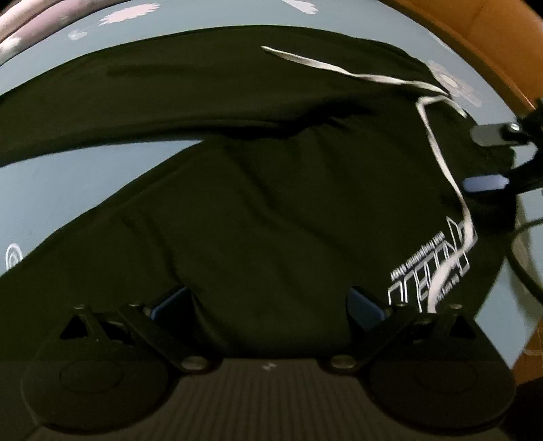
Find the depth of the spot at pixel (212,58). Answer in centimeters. 25.0
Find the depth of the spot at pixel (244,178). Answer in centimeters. 18.6
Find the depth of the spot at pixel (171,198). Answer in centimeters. 17.3
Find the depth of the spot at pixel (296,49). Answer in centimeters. 27.5
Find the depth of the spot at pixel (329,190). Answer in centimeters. 19.0
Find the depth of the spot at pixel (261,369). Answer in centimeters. 5.9
